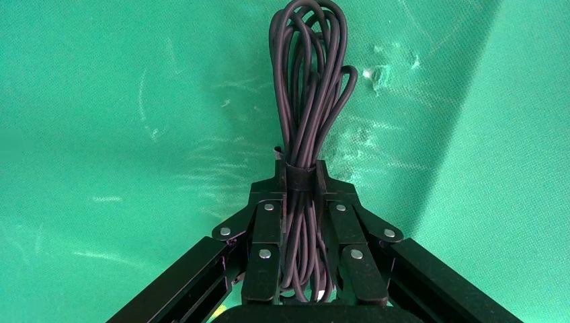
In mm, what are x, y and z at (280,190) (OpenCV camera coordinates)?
(-2, 12, 137)

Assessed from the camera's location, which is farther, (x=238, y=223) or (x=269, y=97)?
(x=269, y=97)

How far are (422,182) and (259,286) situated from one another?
13.8cm

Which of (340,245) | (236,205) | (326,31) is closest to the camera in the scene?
(340,245)

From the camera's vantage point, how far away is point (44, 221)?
19.6 cm

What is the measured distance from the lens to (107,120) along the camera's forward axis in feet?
0.598

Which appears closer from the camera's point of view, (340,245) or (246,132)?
(340,245)

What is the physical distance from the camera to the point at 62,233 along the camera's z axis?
0.647 feet

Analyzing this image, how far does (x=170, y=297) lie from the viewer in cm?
8.1

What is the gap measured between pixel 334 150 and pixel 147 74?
0.123m

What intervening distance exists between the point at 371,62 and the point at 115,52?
15.3cm

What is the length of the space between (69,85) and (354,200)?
183 millimetres

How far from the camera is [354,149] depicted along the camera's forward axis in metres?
0.180

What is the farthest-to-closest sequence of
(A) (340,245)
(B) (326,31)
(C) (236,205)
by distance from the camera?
1. (C) (236,205)
2. (B) (326,31)
3. (A) (340,245)

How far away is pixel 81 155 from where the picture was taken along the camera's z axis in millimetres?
187

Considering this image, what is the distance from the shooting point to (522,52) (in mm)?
167

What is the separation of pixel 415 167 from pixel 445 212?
0.120 ft

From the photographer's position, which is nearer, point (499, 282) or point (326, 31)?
point (326, 31)

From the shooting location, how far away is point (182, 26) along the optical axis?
171 mm

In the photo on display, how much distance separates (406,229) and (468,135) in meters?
0.069

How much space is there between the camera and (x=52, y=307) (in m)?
0.208

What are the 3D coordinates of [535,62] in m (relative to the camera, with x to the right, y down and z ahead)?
(0.144, -0.059, 0.167)

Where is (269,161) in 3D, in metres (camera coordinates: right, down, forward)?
(-0.010, -0.002, 0.183)
